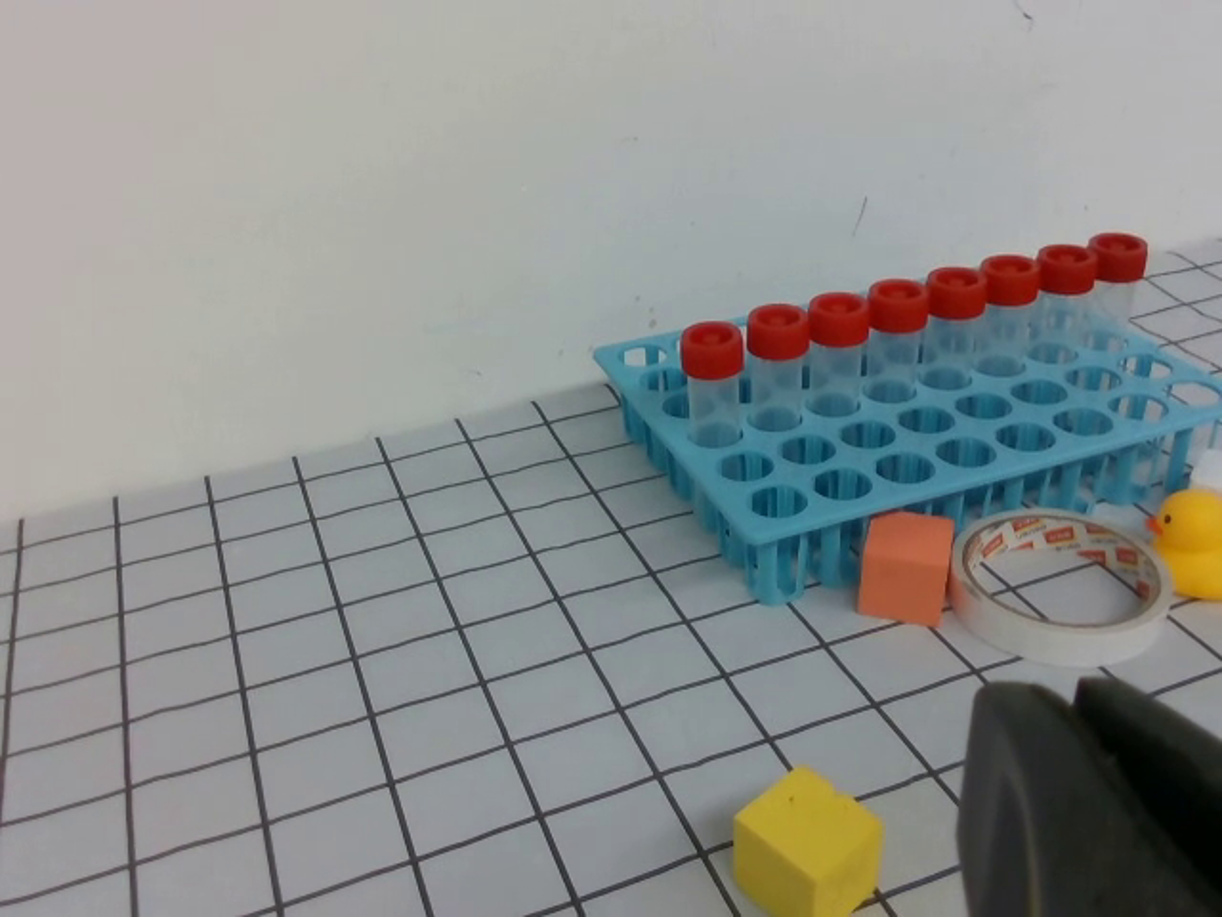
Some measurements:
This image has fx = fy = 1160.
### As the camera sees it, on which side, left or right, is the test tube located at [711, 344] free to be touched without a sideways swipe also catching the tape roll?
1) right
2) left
2

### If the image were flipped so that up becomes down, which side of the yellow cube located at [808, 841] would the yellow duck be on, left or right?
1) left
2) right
2

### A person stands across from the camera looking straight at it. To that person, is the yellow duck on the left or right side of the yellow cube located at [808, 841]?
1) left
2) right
1

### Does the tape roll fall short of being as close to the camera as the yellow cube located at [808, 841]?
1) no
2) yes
2

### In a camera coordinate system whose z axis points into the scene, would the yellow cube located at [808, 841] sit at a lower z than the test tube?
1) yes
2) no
1

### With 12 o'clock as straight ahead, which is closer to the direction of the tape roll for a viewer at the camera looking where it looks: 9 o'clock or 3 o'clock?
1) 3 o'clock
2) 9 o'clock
1

